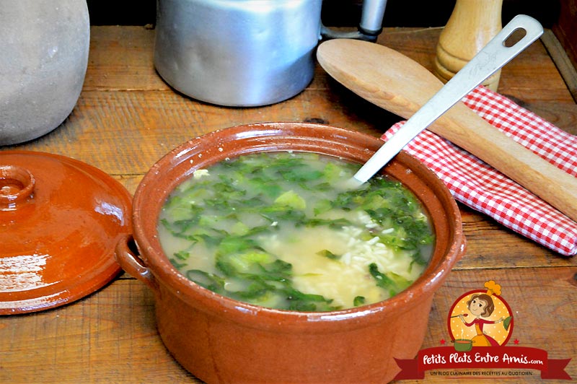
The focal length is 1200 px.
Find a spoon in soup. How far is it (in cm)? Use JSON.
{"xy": [451, 89], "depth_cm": 89.0}
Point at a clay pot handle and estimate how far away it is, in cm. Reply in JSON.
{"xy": [133, 261], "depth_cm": 80.1}
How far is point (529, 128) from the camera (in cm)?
104.2
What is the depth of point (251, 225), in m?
0.834
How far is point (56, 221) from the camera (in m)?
0.897
